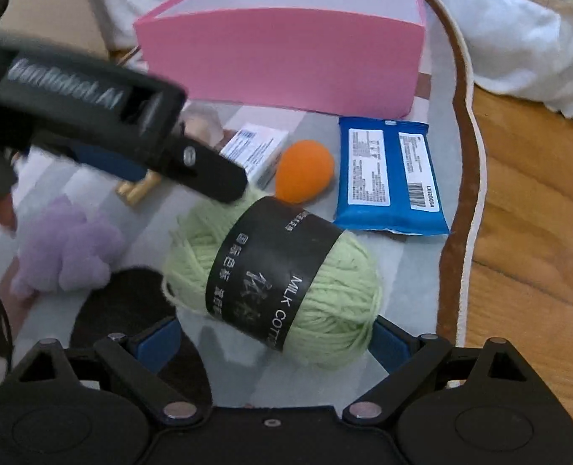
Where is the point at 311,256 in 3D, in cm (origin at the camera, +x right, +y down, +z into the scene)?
(1.1, 1.0, 13.3)

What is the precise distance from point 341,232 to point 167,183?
173 mm

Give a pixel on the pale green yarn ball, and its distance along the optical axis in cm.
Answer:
[271, 277], 13.0 cm

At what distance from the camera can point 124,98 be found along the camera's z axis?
7.1 cm

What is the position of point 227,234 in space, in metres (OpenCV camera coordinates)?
(-0.027, 0.001, 0.140)

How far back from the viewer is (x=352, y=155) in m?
0.251

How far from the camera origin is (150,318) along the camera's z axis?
18.6 cm

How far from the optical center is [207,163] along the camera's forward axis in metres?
0.109

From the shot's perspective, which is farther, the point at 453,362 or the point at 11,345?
the point at 11,345

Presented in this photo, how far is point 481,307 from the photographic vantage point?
0.187m

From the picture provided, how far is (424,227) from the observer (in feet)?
0.679

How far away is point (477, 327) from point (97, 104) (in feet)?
0.771

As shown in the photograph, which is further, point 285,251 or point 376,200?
point 376,200

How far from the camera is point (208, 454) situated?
0.043 m

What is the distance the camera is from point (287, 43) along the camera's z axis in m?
0.247

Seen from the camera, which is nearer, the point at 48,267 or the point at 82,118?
the point at 82,118

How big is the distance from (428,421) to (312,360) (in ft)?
0.290

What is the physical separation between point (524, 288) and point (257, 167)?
231 mm
